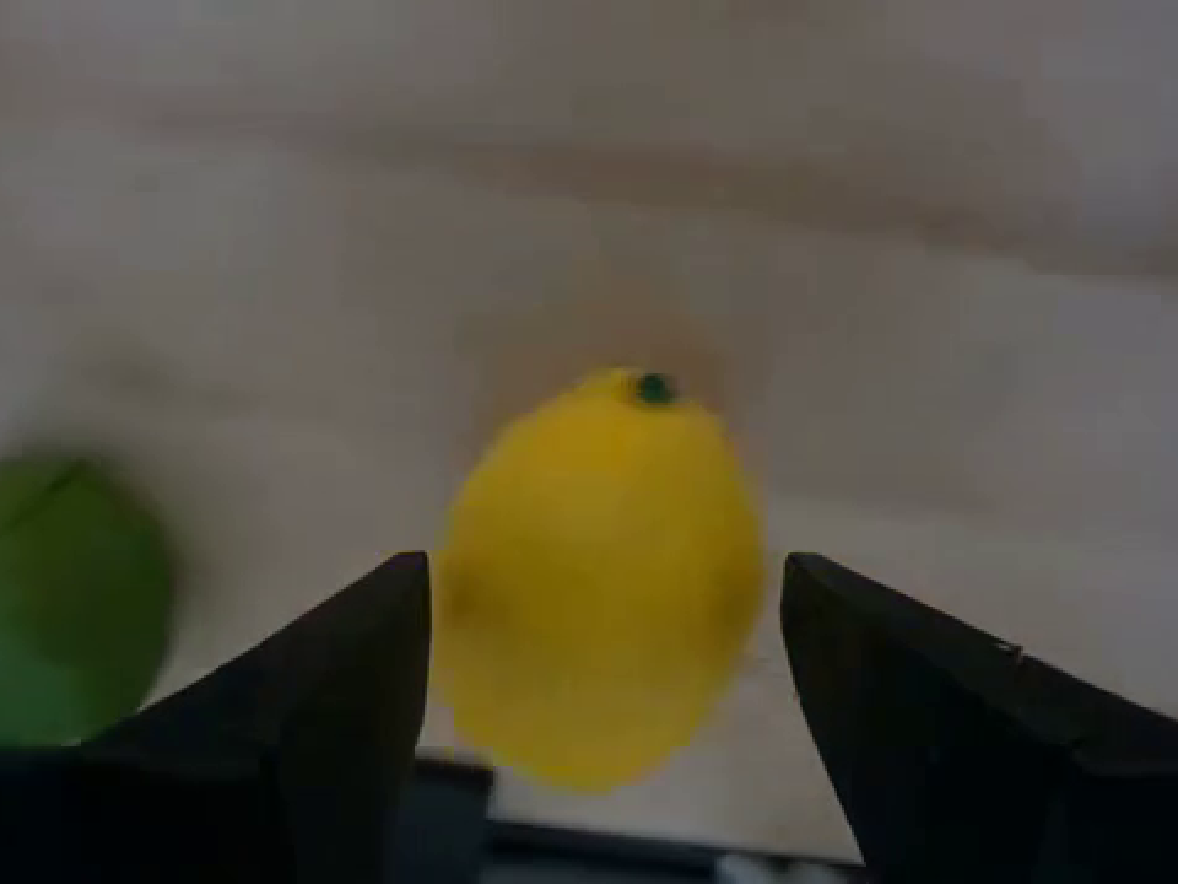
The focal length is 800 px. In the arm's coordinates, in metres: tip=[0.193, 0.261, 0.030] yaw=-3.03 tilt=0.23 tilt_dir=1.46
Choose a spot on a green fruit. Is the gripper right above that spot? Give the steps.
Green fruit: pixel (13, 597)
Where the gripper would land: (618, 583)
Gap right in the image ≈ -0.093 m
Gap up in the image ≈ -0.013 m
Image right, in the arm's axes = (cos(yaw), sin(yaw)) = (cos(-3.03), sin(-3.03)) = (-0.994, -0.111)
Image up, in the arm's axes = (-sin(yaw), cos(yaw)) = (0.111, -0.994)
Move = gap right * image right + gap up * image up = -0.093 * (-0.994, -0.111) + (-0.013) * (0.111, -0.994) = (0.091, 0.023) m
New position = tip + move = (0.193, 0.261) + (0.091, 0.023) = (0.284, 0.284) m
Distance to move = sqrt(0.091^2 + 0.023^2) = 0.094 m
Lined up (within 0.02 m)? 0.094 >= 0.02, so no
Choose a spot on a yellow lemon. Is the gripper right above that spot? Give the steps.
Yellow lemon: pixel (600, 578)
Where the gripper would land: (618, 583)
Gap right in the image ≈ -0.003 m
Gap up in the image ≈ 0.003 m
Image right, in the arm's axes = (cos(yaw), sin(yaw)) = (cos(-3.03), sin(-3.03)) = (-0.994, -0.111)
Image up, in the arm's axes = (-sin(yaw), cos(yaw)) = (0.111, -0.994)
Move = gap right * image right + gap up * image up = -0.003 * (-0.994, -0.111) + 0.003 * (0.111, -0.994) = (0.003, -0.003) m
New position = tip + move = (0.193, 0.261) + (0.003, -0.003) = (0.196, 0.258) m
Distance to move = sqrt(0.003^2 + (-0.003)^2) = 0.004 m
Lined up (within 0.02 m)? 0.004 < 0.02, so yes
